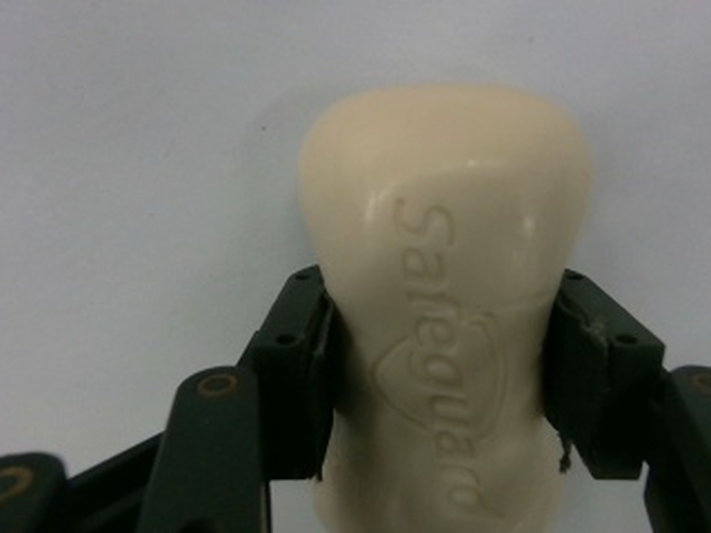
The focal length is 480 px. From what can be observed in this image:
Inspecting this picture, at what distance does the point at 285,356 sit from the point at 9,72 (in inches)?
3.33

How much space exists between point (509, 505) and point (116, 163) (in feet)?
0.34

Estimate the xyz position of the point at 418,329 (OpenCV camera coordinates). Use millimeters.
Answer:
(10, 10, 77)

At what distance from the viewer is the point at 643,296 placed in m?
0.10

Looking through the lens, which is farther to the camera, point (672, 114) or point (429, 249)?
point (672, 114)

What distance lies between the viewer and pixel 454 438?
80 millimetres

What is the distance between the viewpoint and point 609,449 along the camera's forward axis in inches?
2.74

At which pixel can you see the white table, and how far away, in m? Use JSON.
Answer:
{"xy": [92, 134], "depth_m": 0.104}

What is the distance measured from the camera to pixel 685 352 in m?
0.11

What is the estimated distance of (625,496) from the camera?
10.2 cm

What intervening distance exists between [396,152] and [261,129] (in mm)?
39

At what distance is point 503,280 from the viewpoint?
0.07m

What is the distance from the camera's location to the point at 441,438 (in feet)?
0.26

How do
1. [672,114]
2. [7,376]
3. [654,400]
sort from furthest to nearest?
1. [7,376]
2. [672,114]
3. [654,400]

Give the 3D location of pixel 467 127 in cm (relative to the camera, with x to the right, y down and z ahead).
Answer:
(1.8, -2.2, 7.4)

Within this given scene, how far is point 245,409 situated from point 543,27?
9.0 cm

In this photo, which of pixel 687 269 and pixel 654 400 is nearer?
pixel 654 400

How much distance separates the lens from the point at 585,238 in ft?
0.34
